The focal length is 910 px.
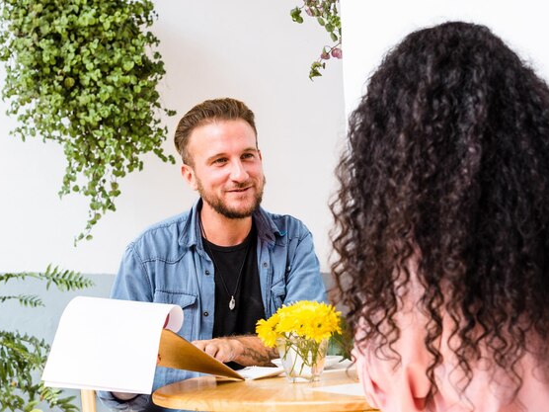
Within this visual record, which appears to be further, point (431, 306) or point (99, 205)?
point (99, 205)

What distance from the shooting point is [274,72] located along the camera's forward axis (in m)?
3.97

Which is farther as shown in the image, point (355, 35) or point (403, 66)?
point (355, 35)

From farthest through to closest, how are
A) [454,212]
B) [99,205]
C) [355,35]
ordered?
[99,205] > [355,35] > [454,212]

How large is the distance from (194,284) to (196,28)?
164 centimetres

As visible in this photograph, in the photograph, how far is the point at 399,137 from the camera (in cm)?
108

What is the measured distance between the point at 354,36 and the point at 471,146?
3.59 feet

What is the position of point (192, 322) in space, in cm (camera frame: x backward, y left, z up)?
(-265, 24, -34)

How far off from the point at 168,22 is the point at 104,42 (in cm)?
47

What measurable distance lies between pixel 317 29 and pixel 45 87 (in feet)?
4.06

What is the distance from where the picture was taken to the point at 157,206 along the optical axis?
3.95m

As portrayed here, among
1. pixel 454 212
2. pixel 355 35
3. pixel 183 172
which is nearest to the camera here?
pixel 454 212

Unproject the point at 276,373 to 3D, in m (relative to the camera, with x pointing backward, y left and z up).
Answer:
(-2.23, -0.01, -0.41)

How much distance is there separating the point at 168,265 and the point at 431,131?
1.73 m

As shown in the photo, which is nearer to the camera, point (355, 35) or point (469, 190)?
point (469, 190)

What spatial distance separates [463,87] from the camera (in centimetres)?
107

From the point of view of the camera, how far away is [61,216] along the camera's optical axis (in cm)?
392

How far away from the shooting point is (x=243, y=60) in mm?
3962

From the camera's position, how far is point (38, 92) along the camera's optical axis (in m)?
3.53

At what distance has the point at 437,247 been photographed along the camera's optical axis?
1.05m

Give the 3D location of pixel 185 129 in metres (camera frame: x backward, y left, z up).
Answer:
(-3.01, 0.30, 0.25)

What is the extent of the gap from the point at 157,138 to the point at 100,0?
0.58m

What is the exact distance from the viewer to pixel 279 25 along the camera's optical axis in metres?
3.96
